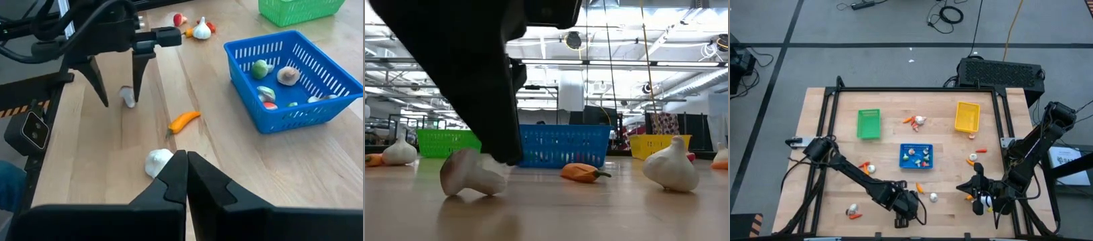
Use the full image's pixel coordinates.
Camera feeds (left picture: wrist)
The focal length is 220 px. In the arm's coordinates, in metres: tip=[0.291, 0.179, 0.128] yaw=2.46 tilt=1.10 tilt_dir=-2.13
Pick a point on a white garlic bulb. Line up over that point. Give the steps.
White garlic bulb: pixel (158, 161)
Spot straight below the gripper: (210, 234)
Error right in the image ≈ -0.047 m
Error up in the image ≈ 0.070 m
Image right, in the arm's axes = (cos(yaw), sin(yaw)) = (cos(2.46), sin(2.46)) = (-0.777, 0.630)
Image up, in the arm's axes = (-sin(yaw), cos(yaw)) = (-0.630, -0.777)
Move = error right × image right + error up × image up = -0.047 × (-0.777, 0.630) + 0.070 × (-0.630, -0.777) = (-0.008, -0.084) m
New position = tip + move = (0.291, 0.179) + (-0.008, -0.084) = (0.283, 0.095) m
Distance to move = √((-0.008)² + (-0.084)²) = 0.084 m
Lined up to begin with (within 0.02 m)? 0.084 ≥ 0.02, so no
